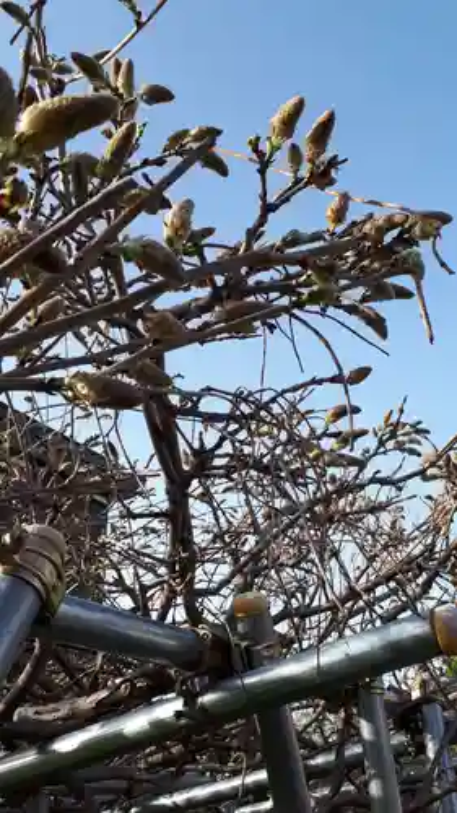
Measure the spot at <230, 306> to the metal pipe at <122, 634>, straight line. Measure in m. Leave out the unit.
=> 0.45
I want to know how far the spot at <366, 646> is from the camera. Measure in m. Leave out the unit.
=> 1.66
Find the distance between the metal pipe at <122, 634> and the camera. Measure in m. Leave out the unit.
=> 1.69
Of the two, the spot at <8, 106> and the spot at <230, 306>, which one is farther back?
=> spot at <230, 306>
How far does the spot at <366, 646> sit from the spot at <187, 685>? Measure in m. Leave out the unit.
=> 0.28
